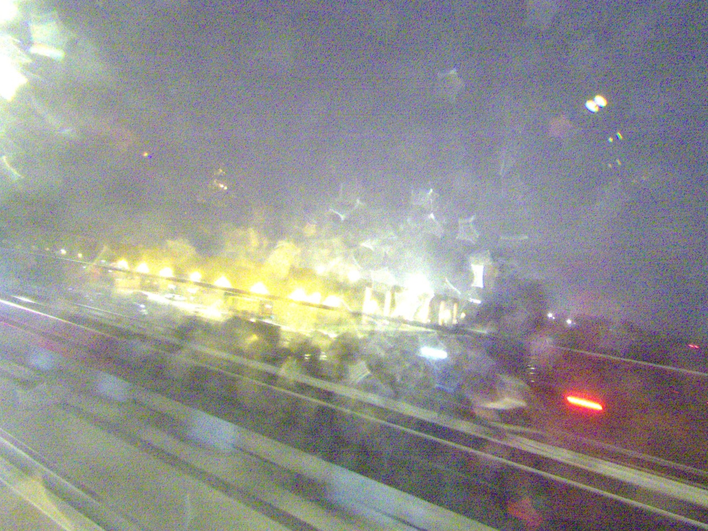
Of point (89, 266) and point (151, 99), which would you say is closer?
point (151, 99)

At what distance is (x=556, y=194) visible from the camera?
3.68 metres

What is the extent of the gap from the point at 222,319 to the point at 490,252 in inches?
184

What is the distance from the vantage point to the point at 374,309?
18.7 feet

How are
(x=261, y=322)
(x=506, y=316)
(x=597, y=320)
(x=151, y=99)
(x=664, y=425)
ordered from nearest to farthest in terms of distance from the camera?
(x=151, y=99), (x=597, y=320), (x=506, y=316), (x=261, y=322), (x=664, y=425)

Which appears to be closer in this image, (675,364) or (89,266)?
(675,364)

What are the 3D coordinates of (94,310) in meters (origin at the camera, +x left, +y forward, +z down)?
(5.12, 8.67, 0.86)

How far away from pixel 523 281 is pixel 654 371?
170 cm

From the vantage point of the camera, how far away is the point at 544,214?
11.8ft

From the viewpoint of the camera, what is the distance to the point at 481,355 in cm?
399

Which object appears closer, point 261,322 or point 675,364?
point 675,364

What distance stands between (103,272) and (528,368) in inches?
330

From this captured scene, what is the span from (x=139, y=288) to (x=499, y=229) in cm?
690

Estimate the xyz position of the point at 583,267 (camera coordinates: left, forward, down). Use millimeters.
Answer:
(-1882, 3557, 21)

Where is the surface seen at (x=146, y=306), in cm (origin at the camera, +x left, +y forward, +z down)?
(379, 803, 73)

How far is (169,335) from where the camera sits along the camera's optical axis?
25.7 ft

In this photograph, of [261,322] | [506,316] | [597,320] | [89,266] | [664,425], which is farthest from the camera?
[664,425]

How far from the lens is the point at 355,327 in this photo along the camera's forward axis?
5849mm

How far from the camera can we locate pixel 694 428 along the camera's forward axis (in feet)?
172

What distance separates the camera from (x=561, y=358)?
3592 millimetres

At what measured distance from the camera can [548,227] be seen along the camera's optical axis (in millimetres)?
3690

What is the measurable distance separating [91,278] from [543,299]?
8.68m

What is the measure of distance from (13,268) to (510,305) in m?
11.5
